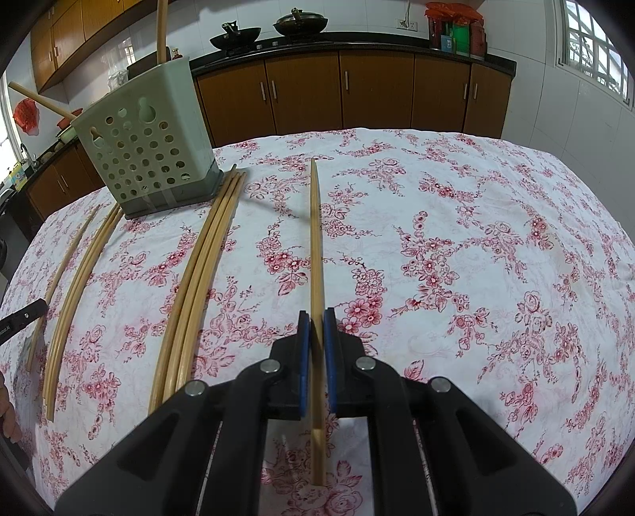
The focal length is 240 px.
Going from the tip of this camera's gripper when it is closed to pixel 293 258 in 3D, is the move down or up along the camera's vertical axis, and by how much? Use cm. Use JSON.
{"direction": "up", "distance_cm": 3.7}

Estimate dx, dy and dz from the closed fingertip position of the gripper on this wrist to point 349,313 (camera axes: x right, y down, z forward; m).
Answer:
(0.018, -0.006, 0.006)

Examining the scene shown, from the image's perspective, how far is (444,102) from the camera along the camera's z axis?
108.4 centimetres

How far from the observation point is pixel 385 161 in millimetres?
248

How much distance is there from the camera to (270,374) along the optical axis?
7.2 centimetres

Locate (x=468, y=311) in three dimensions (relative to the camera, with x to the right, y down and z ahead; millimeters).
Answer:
(93, 32, 126)

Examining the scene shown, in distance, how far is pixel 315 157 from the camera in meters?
0.26

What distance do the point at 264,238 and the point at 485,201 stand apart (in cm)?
21.3

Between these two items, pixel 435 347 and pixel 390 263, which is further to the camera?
pixel 390 263

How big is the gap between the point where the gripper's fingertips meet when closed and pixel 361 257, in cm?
5.8

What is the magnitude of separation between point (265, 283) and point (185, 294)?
5.8 centimetres

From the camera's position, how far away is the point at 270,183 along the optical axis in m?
0.23

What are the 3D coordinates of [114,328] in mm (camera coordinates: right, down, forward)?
(-155, 53, 135)

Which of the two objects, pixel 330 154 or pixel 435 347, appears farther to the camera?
pixel 330 154

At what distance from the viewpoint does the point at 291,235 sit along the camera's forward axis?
0.18 meters

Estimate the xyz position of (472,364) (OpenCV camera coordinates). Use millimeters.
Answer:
(85, 58, 104)

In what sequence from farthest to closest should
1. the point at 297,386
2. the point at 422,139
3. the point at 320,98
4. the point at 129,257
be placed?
the point at 320,98
the point at 422,139
the point at 129,257
the point at 297,386

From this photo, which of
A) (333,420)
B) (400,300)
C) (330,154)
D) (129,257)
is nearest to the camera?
(333,420)

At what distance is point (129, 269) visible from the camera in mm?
173

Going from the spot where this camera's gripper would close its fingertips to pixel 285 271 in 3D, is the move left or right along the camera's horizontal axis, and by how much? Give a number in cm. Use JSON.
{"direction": "left", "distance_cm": 2.1}

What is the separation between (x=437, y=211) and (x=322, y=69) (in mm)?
1232

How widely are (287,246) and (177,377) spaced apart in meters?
0.12

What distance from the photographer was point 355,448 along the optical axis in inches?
3.44

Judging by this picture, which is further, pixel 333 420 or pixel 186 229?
pixel 186 229

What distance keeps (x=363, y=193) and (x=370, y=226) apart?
45 millimetres

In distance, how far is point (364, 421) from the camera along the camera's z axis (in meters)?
0.10

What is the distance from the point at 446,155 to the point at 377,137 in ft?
0.31
